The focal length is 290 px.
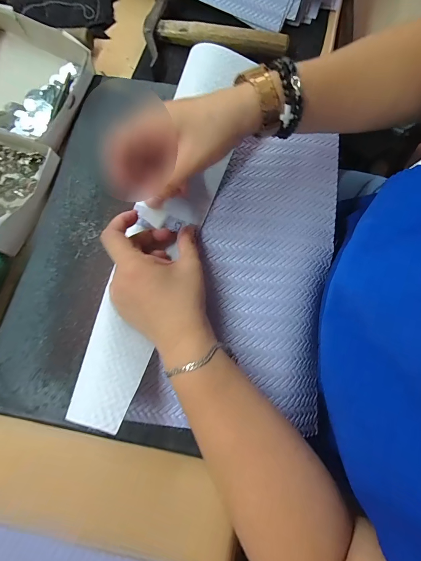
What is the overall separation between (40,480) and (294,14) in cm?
63.3

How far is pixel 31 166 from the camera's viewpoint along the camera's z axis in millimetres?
370

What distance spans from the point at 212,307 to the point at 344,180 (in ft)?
1.011

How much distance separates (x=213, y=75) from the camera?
0.972 ft

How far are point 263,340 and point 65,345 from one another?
0.198 m

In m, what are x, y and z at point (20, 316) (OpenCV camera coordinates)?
(-0.193, 0.035, 0.321)

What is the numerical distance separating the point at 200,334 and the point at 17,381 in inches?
7.65

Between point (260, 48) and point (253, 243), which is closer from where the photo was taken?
point (253, 243)

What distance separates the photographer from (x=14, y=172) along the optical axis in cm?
37.4

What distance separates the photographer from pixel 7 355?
0.318 meters

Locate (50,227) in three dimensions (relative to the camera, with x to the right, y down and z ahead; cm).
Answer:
(-17.7, -6.1, 33.8)

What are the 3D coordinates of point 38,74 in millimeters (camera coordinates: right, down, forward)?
(-225, -272, 381)

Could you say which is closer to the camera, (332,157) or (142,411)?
(142,411)

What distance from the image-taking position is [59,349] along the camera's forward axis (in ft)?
1.026

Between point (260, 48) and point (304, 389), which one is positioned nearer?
point (304, 389)

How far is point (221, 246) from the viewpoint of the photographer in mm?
315

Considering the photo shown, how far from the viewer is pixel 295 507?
0.211m

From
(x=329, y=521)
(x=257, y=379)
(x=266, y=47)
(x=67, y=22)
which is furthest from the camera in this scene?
(x=67, y=22)

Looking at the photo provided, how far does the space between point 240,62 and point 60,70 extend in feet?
0.814

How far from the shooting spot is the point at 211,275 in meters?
0.311

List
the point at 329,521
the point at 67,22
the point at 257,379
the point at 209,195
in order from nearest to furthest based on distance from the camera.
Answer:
1. the point at 329,521
2. the point at 257,379
3. the point at 209,195
4. the point at 67,22

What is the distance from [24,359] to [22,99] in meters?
0.328

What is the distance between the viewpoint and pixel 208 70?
0.297 m
